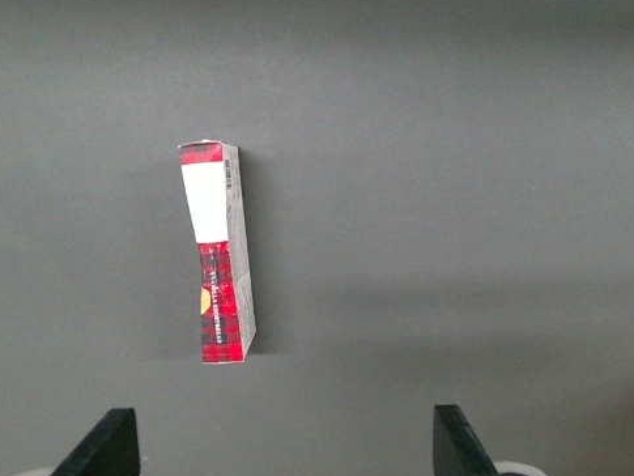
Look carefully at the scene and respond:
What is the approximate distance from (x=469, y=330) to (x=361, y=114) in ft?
0.852

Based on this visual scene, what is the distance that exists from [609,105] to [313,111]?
0.300m

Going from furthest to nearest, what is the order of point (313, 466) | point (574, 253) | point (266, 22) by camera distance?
point (313, 466) > point (574, 253) > point (266, 22)

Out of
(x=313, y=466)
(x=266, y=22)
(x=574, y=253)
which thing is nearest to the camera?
(x=266, y=22)

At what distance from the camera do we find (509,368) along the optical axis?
560mm

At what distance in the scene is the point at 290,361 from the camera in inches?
21.97

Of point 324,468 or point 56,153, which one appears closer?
point 56,153

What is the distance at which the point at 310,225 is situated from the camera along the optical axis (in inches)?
20.95

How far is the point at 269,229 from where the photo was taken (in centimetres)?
53.3

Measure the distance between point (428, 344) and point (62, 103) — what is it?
45.8 cm

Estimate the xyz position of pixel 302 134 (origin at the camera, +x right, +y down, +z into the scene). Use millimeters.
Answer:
(-15, -105, 517)

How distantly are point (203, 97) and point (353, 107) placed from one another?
0.496 ft

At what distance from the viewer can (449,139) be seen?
517 millimetres

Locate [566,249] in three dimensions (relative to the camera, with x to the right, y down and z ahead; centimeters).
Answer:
(26.5, 1.2, 53.6)

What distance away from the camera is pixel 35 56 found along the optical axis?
1.659ft

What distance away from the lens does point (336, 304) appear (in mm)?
547

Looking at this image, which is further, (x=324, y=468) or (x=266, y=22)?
(x=324, y=468)

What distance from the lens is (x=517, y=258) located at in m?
0.538

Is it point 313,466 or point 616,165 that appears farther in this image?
point 313,466

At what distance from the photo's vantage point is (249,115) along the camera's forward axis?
515mm

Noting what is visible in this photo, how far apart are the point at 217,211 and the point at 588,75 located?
1.277 ft

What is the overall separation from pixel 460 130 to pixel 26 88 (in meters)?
0.440

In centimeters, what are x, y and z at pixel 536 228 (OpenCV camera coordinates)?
(23.1, -1.0, 53.2)
